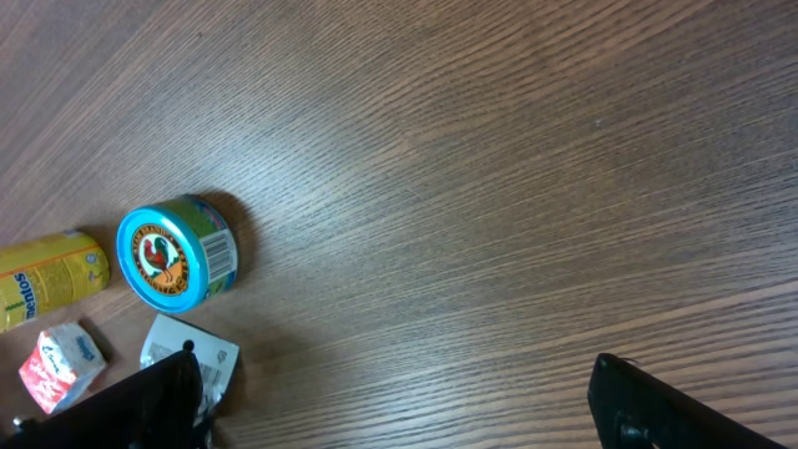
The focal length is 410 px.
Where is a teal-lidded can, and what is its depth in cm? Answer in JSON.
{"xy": [176, 242], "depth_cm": 24.6}
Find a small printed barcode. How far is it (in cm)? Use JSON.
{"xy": [217, 243], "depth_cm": 25.5}
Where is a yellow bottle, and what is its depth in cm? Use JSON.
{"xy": [54, 267], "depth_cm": 28.7}
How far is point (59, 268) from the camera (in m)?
0.290
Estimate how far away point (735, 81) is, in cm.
16.0
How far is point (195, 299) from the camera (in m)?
0.254
